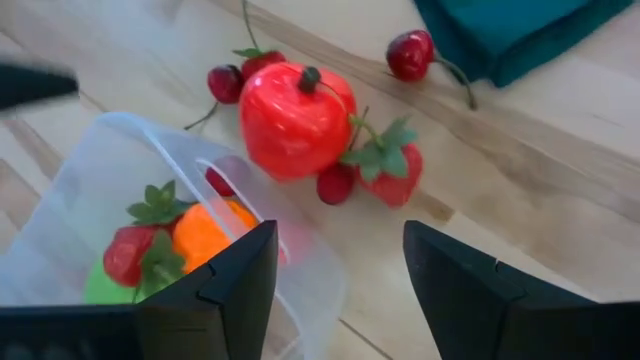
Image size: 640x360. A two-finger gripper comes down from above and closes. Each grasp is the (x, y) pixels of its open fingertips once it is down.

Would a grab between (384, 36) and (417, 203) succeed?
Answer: No

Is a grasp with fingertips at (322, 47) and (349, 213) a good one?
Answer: Yes

